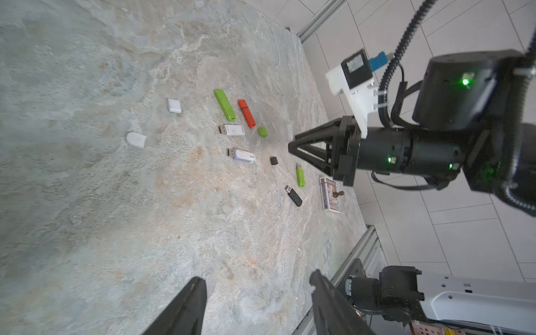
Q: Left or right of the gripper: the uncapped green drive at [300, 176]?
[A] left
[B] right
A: [B]
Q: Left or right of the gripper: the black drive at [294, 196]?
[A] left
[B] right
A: [B]
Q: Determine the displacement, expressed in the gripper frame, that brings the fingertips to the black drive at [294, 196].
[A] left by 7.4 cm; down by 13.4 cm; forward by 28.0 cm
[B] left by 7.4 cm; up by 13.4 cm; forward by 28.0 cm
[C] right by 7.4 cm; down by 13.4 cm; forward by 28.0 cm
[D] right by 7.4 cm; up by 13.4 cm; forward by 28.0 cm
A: [C]
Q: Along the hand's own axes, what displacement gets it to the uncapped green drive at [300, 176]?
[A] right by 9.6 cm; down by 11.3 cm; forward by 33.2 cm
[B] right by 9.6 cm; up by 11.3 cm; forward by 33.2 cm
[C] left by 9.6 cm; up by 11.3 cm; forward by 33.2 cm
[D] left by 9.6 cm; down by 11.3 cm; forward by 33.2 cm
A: [A]
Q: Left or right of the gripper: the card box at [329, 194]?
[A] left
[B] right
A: [B]
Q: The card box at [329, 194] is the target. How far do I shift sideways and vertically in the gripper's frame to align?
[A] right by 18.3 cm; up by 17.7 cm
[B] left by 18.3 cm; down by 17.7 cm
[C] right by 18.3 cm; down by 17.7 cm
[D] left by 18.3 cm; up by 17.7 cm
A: [C]
